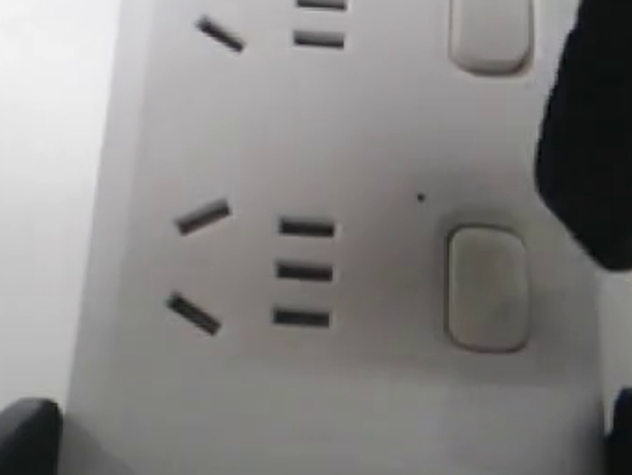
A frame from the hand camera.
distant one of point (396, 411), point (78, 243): Point (78, 243)
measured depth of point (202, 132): 12 cm
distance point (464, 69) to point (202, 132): 4 cm
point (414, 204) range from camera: 12 cm
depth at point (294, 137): 12 cm
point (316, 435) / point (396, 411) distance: 1 cm
